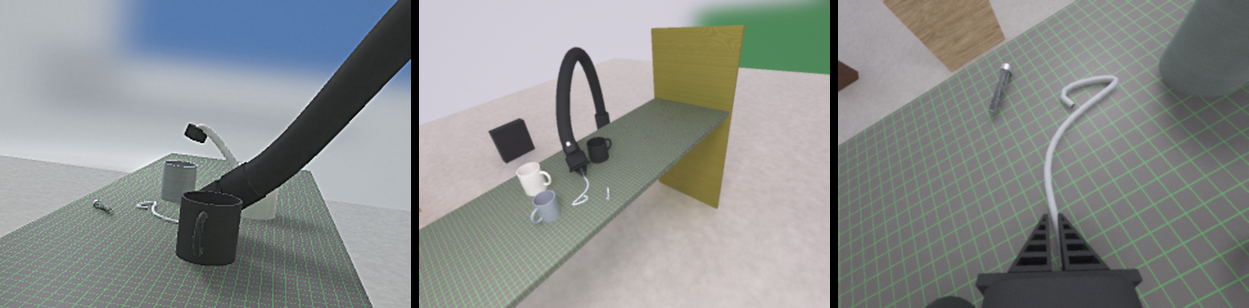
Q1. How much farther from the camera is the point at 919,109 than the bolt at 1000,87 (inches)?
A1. roughly 1.3 inches

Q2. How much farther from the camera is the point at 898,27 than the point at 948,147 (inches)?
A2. roughly 62.0 inches

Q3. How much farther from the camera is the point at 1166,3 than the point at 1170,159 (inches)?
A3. roughly 1.8 inches

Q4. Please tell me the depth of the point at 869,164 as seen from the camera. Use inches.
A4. roughly 7.9 inches

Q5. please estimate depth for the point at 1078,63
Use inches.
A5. roughly 7.1 inches

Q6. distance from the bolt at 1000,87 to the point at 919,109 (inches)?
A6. roughly 5.0 inches

